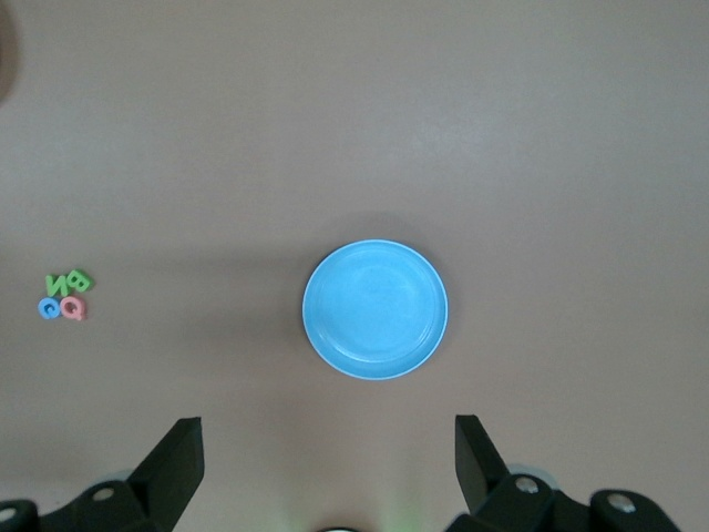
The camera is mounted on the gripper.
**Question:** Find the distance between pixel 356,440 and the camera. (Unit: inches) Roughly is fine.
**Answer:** Roughly 26 in

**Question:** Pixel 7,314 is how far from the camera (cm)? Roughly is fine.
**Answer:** Roughly 64 cm

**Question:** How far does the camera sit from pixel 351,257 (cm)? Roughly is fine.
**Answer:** Roughly 59 cm

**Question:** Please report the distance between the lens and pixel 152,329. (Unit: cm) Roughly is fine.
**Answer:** Roughly 63 cm

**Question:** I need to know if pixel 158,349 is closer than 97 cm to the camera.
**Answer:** Yes

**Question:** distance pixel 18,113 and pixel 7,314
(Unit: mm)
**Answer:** Roughly 292 mm

